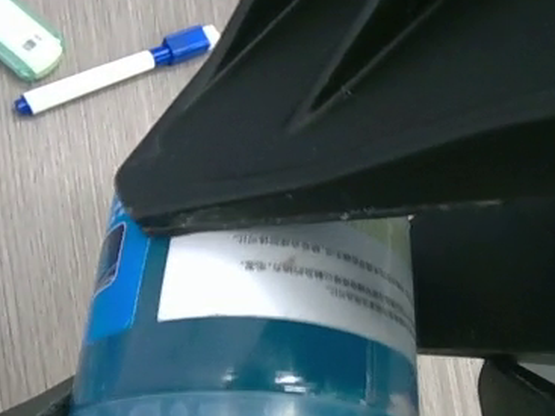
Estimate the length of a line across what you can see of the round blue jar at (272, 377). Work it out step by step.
Real span ≈ 5.6 cm
Edge pixels: (79, 368), (415, 384)
Span in the image = √((415 - 79)² + (384 - 368)²) = 336 px
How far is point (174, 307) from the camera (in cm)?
8.9
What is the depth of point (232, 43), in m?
0.092
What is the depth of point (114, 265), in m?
0.099
